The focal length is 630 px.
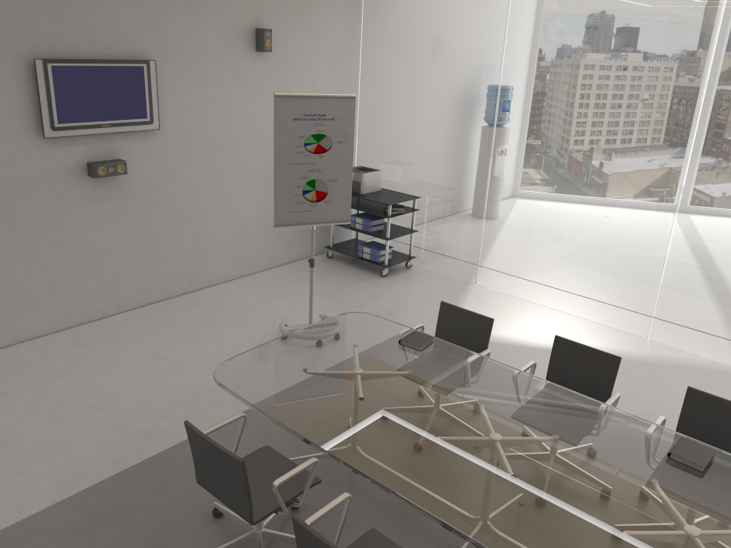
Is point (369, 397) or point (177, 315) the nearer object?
point (369, 397)

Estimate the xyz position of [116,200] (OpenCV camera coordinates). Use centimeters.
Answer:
(-220, -65, 557)

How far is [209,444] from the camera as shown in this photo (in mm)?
2825

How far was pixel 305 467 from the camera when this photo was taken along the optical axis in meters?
2.92

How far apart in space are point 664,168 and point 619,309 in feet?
4.54

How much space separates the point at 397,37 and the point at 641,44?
2647mm

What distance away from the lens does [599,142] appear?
581 cm

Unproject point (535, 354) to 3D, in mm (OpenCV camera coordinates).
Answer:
(1482, 702, 5532)

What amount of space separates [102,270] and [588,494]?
453 cm

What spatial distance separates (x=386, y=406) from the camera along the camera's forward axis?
10.8 feet

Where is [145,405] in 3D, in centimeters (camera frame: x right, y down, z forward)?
(-155, 93, 448)

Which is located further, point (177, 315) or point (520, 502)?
point (177, 315)

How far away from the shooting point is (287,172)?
5027mm

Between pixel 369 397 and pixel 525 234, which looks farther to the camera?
pixel 525 234

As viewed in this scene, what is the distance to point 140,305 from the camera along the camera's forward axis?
6.05 metres

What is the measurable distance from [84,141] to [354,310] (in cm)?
283

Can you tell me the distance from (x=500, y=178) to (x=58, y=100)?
414 cm

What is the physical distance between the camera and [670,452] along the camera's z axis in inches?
117

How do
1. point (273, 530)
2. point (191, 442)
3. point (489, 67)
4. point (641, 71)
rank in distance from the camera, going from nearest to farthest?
point (191, 442)
point (273, 530)
point (641, 71)
point (489, 67)

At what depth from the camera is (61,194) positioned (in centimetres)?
519

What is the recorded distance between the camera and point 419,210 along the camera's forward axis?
7347mm

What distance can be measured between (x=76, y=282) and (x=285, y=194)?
2.04 metres

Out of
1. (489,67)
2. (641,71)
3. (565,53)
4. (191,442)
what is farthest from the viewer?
(489,67)
